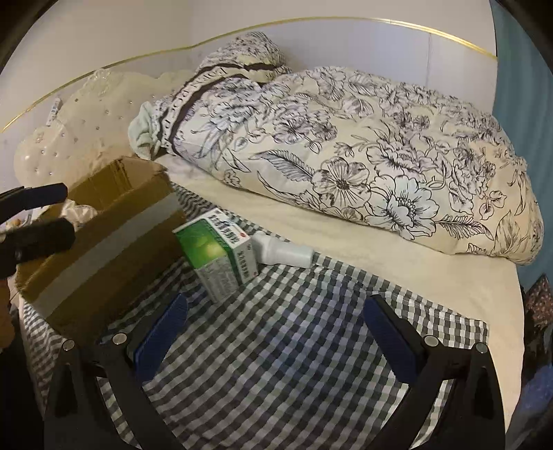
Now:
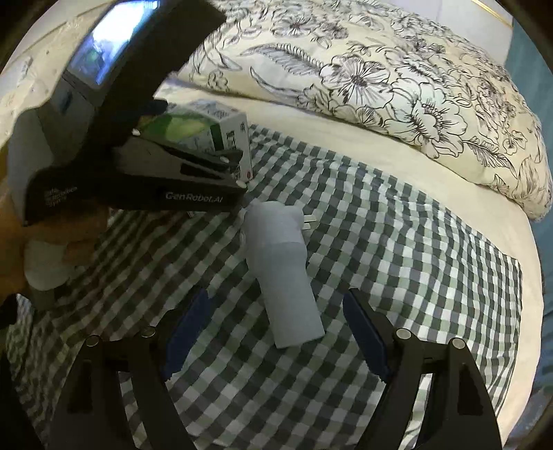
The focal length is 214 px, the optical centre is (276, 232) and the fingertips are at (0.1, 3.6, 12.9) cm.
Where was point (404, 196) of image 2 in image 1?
[369, 287]
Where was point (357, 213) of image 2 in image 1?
[329, 304]
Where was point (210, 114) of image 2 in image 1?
[226, 235]
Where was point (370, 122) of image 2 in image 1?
[353, 218]
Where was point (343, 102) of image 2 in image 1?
[330, 205]
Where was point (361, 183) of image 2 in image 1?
[334, 281]
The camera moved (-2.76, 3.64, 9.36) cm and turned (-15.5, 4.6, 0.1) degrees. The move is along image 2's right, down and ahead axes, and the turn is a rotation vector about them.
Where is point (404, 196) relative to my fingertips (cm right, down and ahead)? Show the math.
Match in image 1: (369, 287)
Lens distortion: too large to triangulate
Depth by eye: about 18.9 cm
Right of the camera: about 13.2 cm
Down from the camera: about -3.7 cm
Offset = (right, down, depth) - fingertips = (13.2, -3.7, 18.9) - (0.1, 3.6, 12.9) = (13.1, -7.3, 6.0) cm
If I closed now, would that point be between the fingertips? no
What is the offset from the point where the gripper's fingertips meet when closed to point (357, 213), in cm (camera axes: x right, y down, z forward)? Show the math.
Match in image 1: (329, 304)
Lens distortion: small
With the camera's turn undone = (329, 304) rotated by (15.5, -4.6, -0.1) degrees = (309, 243)
Shift in x = 309 - 357 = -48 px
Pixels from centre = 309 - 276 = 33 px
Depth = (focal length * move right - pixels from centre * move ahead) / shift = (214 * (-2.76) - 33 * 9.36) / (-48) = (-590.64 - 308.88) / (-48) = -899.52 / (-48) = 18.7 cm
Right of the camera: about 7.5 cm
Down from the camera: about -1.8 cm
Offset = (right, down, depth) - fingertips = (7.5, -1.8, 18.7) - (0.1, 3.6, 12.9) = (7.4, -5.4, 5.8) cm
If I closed now, would that point be between the fingertips? no
